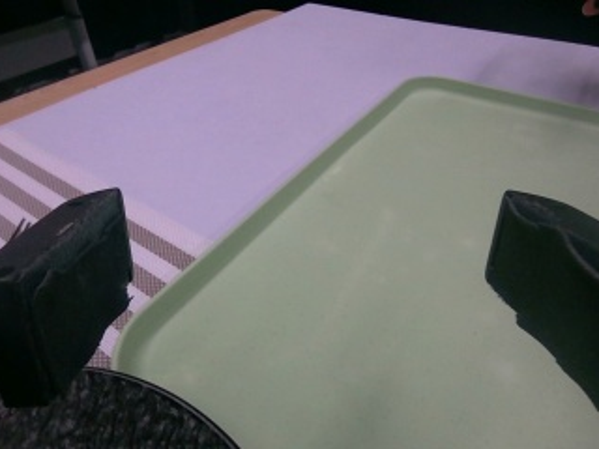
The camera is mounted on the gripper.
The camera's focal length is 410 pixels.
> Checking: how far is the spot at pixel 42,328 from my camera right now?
Looks like 6.0 centimeters.
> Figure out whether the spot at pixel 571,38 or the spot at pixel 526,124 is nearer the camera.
the spot at pixel 526,124
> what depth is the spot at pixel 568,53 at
It's roughly 47.7 centimeters from the lens.
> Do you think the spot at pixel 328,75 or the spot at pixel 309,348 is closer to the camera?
I'd say the spot at pixel 309,348.
